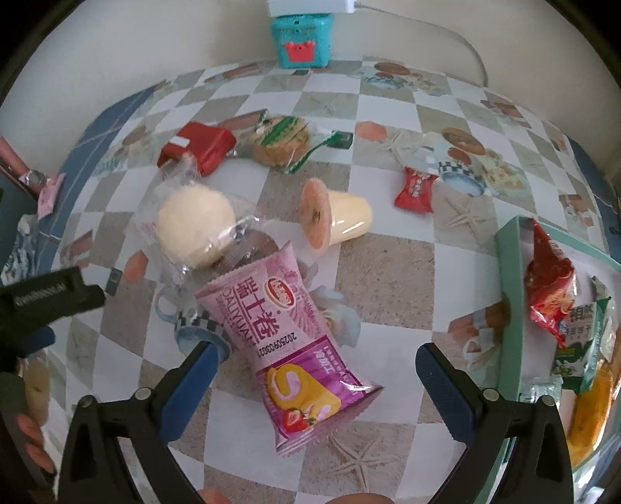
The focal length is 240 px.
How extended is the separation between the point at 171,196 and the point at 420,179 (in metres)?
0.175

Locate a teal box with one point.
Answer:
(301,39)

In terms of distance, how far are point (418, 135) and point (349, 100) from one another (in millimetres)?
87

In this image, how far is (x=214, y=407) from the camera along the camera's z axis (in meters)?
0.126

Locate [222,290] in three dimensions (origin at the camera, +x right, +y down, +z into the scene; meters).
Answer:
(-0.047, 0.009, 0.115)

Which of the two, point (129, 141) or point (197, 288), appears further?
point (129, 141)

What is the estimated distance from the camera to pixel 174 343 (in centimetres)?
14.0

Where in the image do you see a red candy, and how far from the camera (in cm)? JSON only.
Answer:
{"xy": [415, 190], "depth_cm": 15.6}

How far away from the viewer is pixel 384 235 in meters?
0.156

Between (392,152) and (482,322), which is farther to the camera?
(392,152)

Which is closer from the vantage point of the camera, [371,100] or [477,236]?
[477,236]

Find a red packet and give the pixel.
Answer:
(547, 278)

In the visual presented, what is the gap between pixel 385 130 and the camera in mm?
189

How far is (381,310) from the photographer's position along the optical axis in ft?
0.462

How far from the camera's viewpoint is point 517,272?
0.116 m

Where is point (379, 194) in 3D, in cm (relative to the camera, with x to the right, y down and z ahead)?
(4.8, -5.9, 16.6)

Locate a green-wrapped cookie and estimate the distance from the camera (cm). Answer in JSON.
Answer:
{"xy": [280, 139], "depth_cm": 16.3}

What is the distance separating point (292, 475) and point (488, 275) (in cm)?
19.2

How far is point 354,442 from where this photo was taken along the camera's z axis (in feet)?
0.381

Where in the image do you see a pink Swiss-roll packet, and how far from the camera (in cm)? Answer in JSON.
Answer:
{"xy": [287, 340], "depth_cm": 10.1}

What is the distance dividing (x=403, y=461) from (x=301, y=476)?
65mm

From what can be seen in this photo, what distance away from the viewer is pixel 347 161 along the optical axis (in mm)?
178

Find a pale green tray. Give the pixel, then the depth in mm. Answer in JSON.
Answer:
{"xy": [508, 290], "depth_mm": 126}
